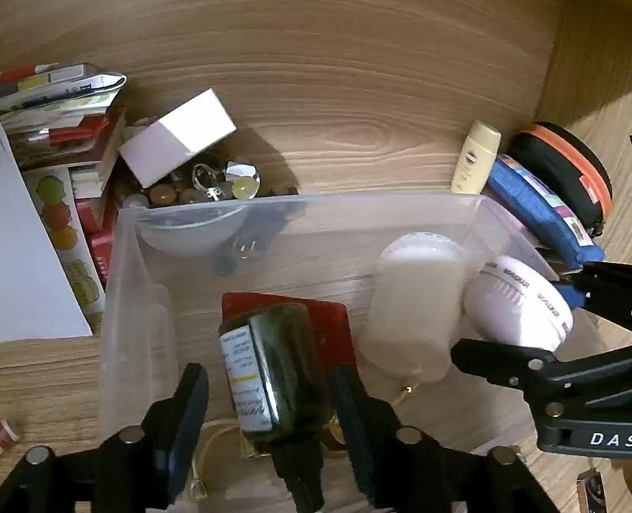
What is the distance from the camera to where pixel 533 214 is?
0.982ft

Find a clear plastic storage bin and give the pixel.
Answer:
(120,285)

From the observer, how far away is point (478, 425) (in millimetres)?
168

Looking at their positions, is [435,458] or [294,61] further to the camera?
[294,61]

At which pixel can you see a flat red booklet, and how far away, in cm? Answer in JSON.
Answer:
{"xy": [325, 317], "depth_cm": 18.9}

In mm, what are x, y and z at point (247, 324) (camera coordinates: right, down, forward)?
(-26, 26, 123)

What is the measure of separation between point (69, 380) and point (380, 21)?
0.365m

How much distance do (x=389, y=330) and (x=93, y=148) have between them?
179mm

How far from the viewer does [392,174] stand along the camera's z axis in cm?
36.0

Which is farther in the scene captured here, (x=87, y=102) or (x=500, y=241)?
(x=500, y=241)

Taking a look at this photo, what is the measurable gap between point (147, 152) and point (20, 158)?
8.3cm

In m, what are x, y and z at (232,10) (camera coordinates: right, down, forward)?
(-0.055, -0.190, 0.195)

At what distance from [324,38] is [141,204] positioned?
7.86 inches

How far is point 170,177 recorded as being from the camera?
0.198 meters

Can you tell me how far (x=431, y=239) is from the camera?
0.185m

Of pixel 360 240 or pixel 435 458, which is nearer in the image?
pixel 435 458

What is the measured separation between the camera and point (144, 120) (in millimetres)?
201

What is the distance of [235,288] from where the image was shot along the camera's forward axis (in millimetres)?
218

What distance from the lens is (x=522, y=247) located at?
20.1 cm

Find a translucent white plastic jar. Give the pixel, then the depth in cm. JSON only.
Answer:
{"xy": [412, 312], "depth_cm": 16.6}
